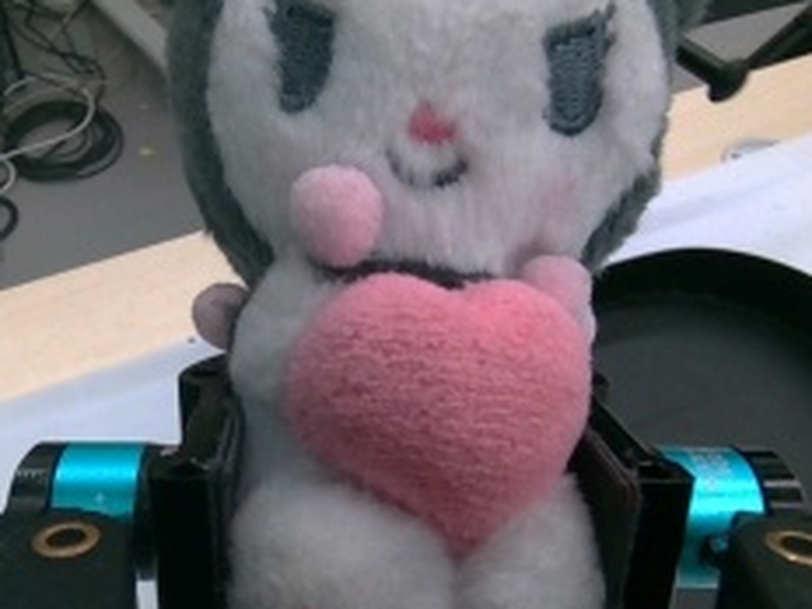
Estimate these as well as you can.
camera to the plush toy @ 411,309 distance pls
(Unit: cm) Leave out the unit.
5.9
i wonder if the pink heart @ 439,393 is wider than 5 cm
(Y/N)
N
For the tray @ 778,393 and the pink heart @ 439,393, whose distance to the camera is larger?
tray
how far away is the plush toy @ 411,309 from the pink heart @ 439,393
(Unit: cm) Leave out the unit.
0.7
